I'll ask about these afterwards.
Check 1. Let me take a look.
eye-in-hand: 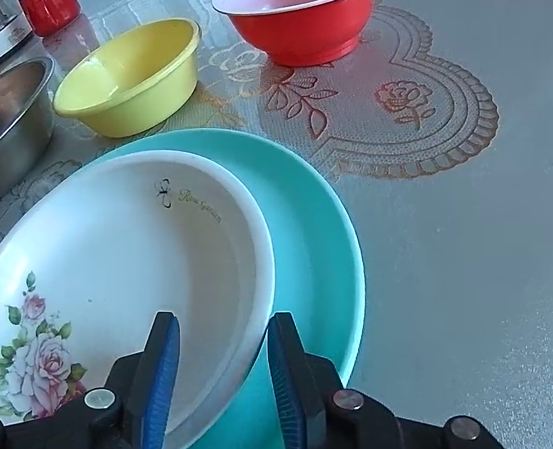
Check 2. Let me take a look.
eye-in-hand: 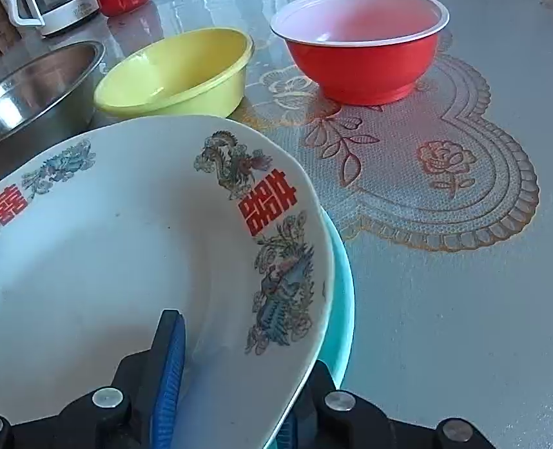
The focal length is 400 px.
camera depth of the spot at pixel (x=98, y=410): 2.8 inches.
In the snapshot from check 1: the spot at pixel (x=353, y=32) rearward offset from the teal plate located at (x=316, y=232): 2.8 inches.
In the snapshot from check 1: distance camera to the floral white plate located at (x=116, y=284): 6.7 inches.
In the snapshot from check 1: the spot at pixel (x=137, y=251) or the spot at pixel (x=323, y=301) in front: The spot at pixel (x=323, y=301).
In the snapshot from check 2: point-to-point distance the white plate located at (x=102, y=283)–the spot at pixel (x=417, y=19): 9.9 inches.
